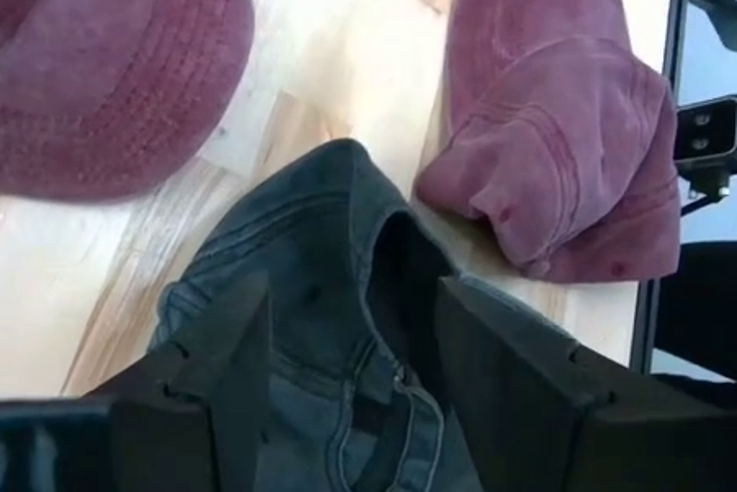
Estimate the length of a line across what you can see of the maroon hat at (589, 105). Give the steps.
Real size ≈ 12.2 cm
Endpoints: (446, 113), (673, 101)
Size in pixels = √((673 − 446)² + (113 − 101)²) = 227 px
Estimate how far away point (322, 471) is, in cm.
23.3
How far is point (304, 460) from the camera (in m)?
0.228
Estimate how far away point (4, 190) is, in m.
0.202
